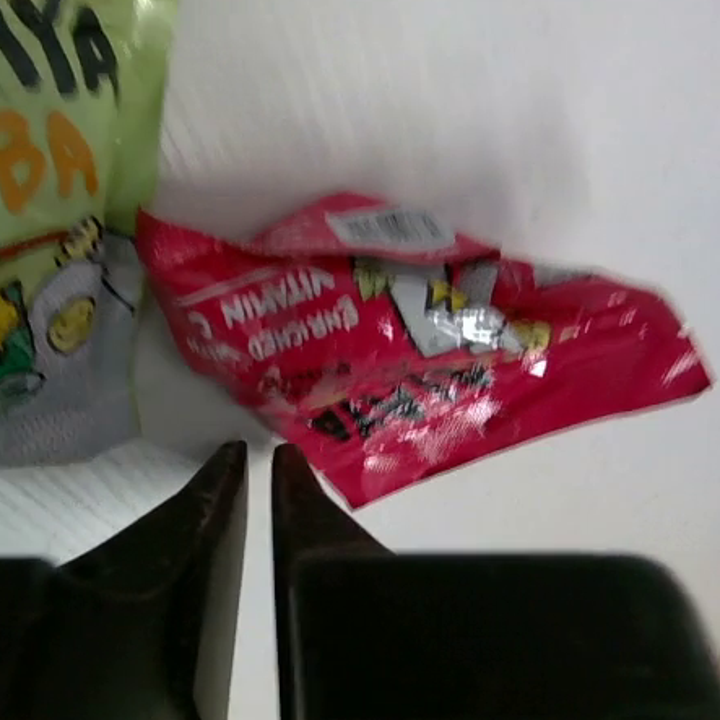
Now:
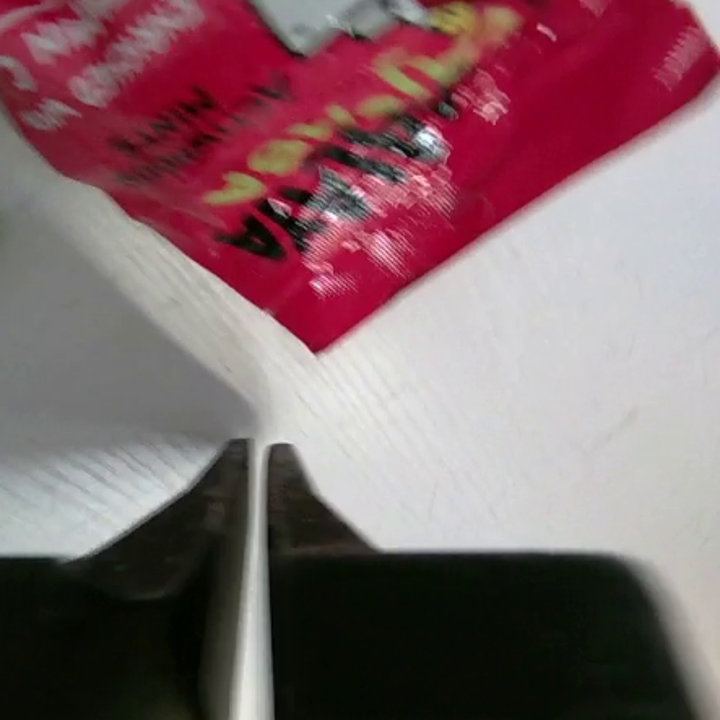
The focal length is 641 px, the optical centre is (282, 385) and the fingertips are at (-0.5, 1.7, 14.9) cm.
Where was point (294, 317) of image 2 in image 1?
[344, 480]
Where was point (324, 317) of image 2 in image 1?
[367, 483]
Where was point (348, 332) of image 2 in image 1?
[383, 496]
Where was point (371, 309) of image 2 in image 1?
[405, 483]
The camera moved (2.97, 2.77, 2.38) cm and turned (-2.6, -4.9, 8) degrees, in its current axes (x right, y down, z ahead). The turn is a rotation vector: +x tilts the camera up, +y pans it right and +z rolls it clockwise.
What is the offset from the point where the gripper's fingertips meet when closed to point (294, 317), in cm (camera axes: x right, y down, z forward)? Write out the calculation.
In image 1: (344, 480)
Lens distortion: small
With the camera's turn undone = (344, 480) rotated by (2.6, 4.9, -8) degrees = (410, 438)
Parallax in y = 438 − 317 = 121 px
Pixels from centre = 438 − 385 = 53 px
Depth = (focal length × move down − pixels from centre × move ahead) ÷ parallax = (641 × 2.77 − 53 × 2.38) ÷ 121 = (1775.57 − 126.14) ÷ 121 = 1649.43 ÷ 121 = 13.6 cm
Right of the camera = (x − centre x) × depth ÷ focal length = (294 − 282) × 13.6 ÷ 641 = 0.3 cm
Down from the camera = (y − centre y) × depth ÷ focal length = (317 − 385) × 13.6 ÷ 641 = -1.4 cm
From the fingertips = (right, down, depth) − fingertips = (0.3, -1.4, 13.6) − (-0.5, 1.7, 14.9) = (0.8, -3.1, -1.3) cm
Between the fingers? no
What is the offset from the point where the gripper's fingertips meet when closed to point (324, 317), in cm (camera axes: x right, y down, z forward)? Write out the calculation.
In image 1: (367, 483)
Lens distortion: small
With the camera's turn undone = (367, 483) rotated by (2.6, 4.9, -8) degrees = (434, 438)
Parallax in y = 438 − 317 = 121 px
Pixels from centre = 438 − 385 = 53 px
Depth = (focal length × move down − pixels from centre × move ahead) ÷ parallax = (641 × 2.77 − 53 × 2.38) ÷ 121 = (1775.57 − 126.14) ÷ 121 = 1649.43 ÷ 121 = 13.6 cm
Right of the camera = (x − centre x) × depth ÷ focal length = (324 − 282) × 13.6 ÷ 641 = 0.9 cm
Down from the camera = (y − centre y) × depth ÷ focal length = (317 − 385) × 13.6 ÷ 641 = -1.4 cm
From the fingertips = (right, down, depth) − fingertips = (0.9, -1.4, 13.6) − (-0.5, 1.7, 14.9) = (1.4, -3.1, -1.3) cm
Between the fingers? no
